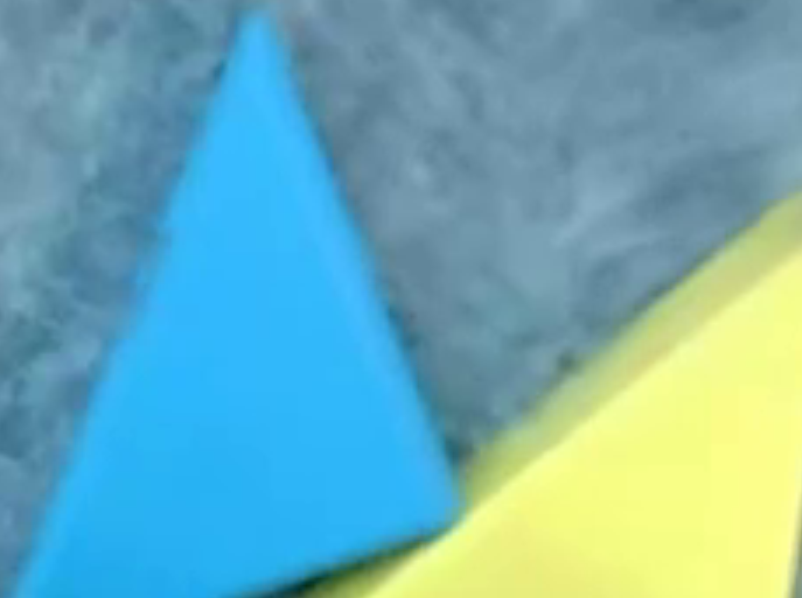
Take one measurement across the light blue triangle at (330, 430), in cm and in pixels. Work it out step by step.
Real size ~ 2.3 cm
Edge pixels: (117, 345), (451, 479)
Size in the image = sqrt((451 - 117)**2 + (479 - 345)**2) = 360 px
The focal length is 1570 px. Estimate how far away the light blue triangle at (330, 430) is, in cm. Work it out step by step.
Distance = focal length * real size / size in the image = 1570 * 2.3 / 360 = 10.0 cm
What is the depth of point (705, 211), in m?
0.102
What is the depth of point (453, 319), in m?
0.105
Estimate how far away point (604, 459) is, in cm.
9.8
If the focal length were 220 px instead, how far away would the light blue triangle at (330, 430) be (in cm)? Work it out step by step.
Distance = focal length * real size / size in the image = 220 * 2.3 / 360 = 1.4 cm
